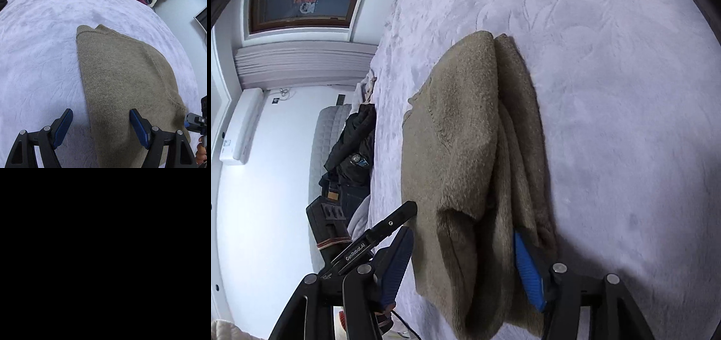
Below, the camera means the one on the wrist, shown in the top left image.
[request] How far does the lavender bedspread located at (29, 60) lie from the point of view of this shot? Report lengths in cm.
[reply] around 14.4 cm
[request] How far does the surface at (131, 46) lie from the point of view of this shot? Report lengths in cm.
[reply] around 21.3 cm
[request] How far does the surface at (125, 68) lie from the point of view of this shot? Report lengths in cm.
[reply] around 17.6 cm
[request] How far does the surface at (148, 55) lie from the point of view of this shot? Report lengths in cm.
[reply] around 21.2 cm
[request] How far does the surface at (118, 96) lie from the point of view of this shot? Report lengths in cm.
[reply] around 14.6 cm
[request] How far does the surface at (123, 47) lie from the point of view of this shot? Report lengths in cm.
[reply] around 20.3 cm
